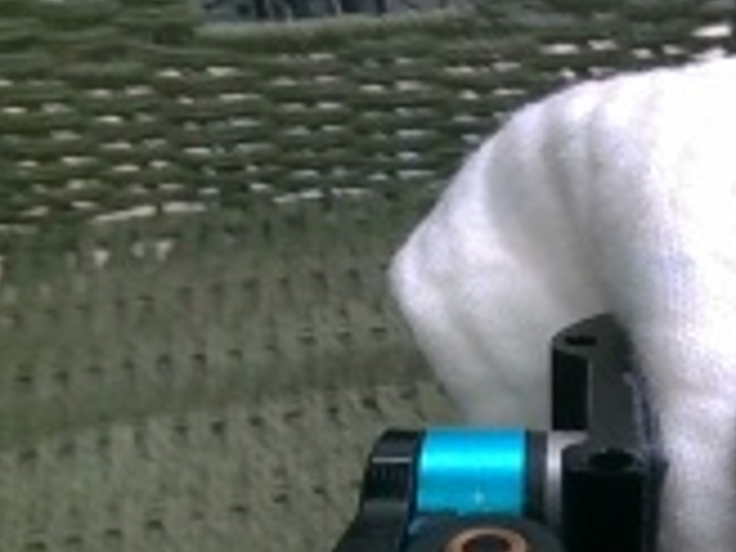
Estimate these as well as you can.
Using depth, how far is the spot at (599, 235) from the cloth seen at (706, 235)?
Roughly 16 mm in a straight line.
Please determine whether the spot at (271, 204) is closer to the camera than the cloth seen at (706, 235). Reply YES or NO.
NO
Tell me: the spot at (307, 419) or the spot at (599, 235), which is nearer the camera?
It looks like the spot at (599, 235) is nearer.
